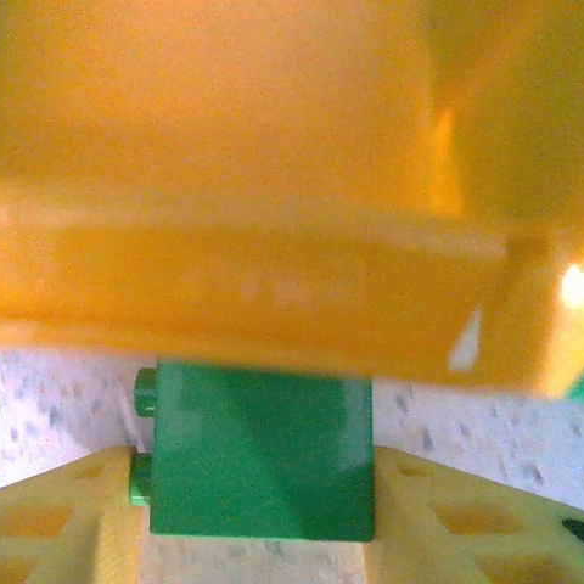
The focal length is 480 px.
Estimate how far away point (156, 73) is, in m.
0.11
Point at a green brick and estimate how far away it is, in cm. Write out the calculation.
Pixel: (259, 451)
Endpoints: (153, 448), (373, 456)
Size in pixels = sqrt((373 - 153)**2 + (456 - 448)**2) = 220 px
Real size ~ 3.8 cm
Depth = focal length * real size / size in pixels = 480 * 3.8 / 220 = 8.3 cm
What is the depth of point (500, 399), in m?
0.10
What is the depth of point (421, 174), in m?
0.10
